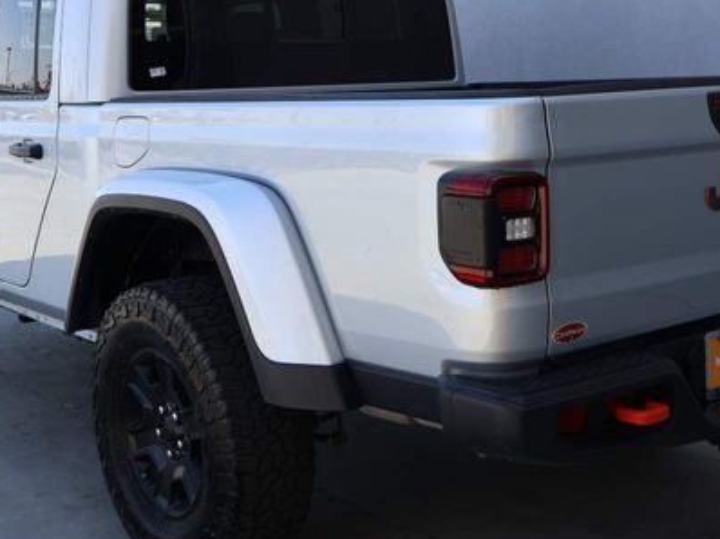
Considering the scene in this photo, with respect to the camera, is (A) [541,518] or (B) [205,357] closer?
(B) [205,357]

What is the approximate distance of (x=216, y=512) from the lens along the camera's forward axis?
3.06m

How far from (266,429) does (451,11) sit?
2335 millimetres

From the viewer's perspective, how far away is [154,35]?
12.4 feet

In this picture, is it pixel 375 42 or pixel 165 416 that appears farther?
pixel 375 42

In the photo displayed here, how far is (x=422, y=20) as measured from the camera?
458 centimetres

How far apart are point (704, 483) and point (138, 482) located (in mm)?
2005

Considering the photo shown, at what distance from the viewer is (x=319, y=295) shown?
2823 mm

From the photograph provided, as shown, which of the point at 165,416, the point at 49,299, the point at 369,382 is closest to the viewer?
the point at 369,382

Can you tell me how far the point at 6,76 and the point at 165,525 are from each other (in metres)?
1.99

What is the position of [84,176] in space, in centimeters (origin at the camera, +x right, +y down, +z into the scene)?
(-92, -31, 368)

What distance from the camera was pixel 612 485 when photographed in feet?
13.2

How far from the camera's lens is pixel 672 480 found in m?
4.06

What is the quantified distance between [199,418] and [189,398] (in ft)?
0.51

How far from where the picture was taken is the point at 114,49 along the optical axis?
3.65 m

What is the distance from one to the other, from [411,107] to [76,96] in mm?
1648

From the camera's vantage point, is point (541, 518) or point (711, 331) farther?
point (541, 518)

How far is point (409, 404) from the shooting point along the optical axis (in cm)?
267

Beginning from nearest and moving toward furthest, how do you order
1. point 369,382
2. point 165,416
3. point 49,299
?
point 369,382, point 165,416, point 49,299

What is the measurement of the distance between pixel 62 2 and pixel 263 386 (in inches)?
69.4

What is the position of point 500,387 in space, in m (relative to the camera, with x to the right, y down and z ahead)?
(0.31, 0.26, 2.48)

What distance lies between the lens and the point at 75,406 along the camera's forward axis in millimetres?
5059

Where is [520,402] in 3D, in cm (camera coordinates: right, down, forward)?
(35, 29, 242)
